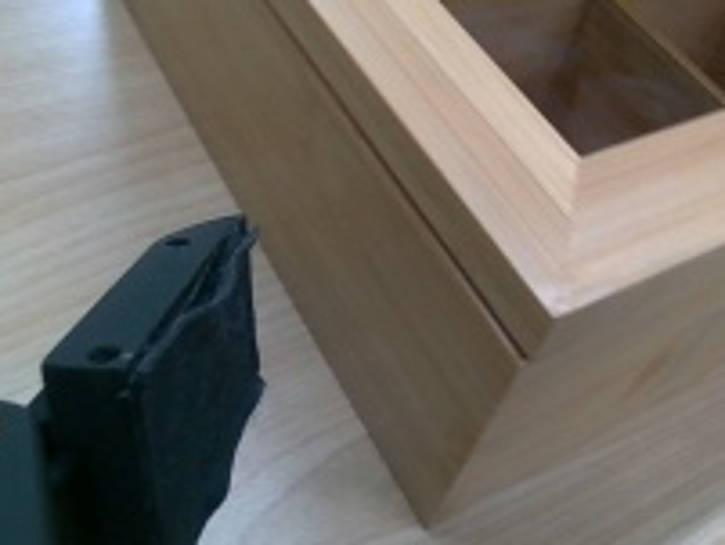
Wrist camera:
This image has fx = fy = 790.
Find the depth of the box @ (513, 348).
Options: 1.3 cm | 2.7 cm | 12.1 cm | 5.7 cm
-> 12.1 cm
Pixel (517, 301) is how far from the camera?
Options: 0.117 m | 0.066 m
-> 0.117 m
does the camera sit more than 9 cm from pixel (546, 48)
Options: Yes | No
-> Yes
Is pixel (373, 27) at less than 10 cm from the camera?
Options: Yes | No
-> No
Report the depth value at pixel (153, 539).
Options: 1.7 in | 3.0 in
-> 3.0 in
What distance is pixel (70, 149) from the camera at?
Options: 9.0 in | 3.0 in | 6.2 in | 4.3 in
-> 9.0 in
